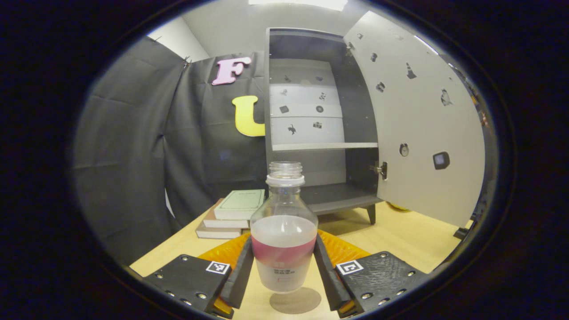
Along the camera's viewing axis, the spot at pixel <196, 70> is 77 cm out.
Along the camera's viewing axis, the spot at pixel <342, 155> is 66 cm out.
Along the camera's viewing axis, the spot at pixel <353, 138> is 58 cm out.
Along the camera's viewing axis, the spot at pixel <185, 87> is 75 cm out.
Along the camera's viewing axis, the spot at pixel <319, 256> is 9 cm out.
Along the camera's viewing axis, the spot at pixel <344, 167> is 66 cm out.
